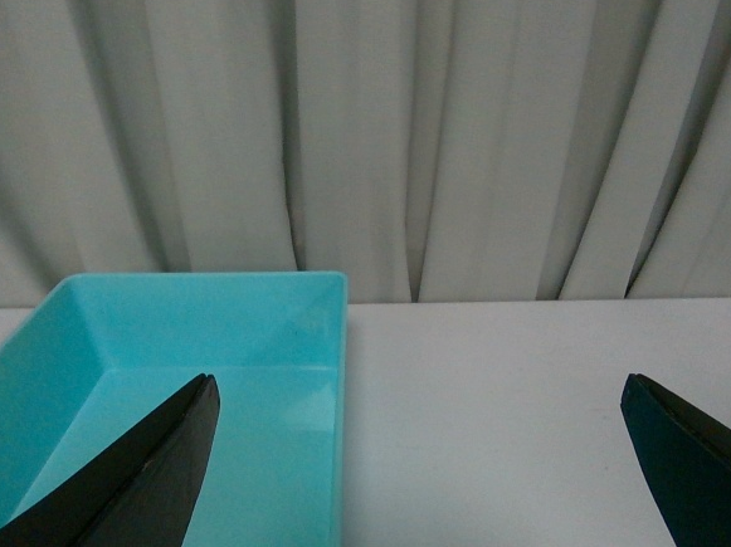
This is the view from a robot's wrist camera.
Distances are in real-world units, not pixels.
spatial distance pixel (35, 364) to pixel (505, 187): 17 inches.
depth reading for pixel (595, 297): 23 inches.
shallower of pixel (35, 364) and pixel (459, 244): Pixel (35, 364).
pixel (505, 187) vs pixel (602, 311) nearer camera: Pixel (505, 187).
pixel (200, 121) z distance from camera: 17 inches.
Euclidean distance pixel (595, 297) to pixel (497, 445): 11 inches.
